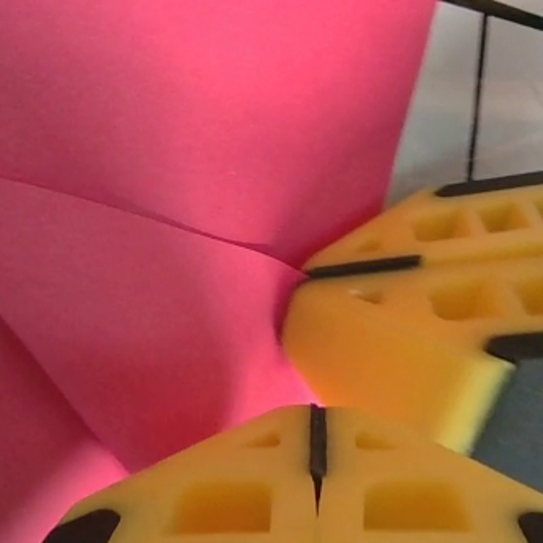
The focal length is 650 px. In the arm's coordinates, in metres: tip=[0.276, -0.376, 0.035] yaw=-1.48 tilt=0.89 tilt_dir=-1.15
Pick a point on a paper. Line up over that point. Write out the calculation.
Paper: pixel (166, 56)
Spot straight below the gripper: (213, 389)
Error right in the picture ≈ -0.005 m
Error up in the picture ≈ 0.055 m
Picture right, in the arm's axes = (cos(yaw), sin(yaw)) = (cos(-1.48), sin(-1.48)) = (0.091, -0.996)
Picture up, in the arm's axes = (-sin(yaw), cos(yaw)) = (0.996, 0.091)
Move = error right * picture right + error up * picture up = -0.005 * (0.091, -0.996) + 0.055 * (0.996, 0.091) = (0.054, 0.010) m
Target = tip + move = (0.276, -0.376) + (0.054, 0.010) = (0.330, -0.366) m
Distance to move = sqrt(0.054^2 + 0.010^2) = 0.055 m
Lined up before the move (within 0.02 m)? 0.055 >= 0.02, so no
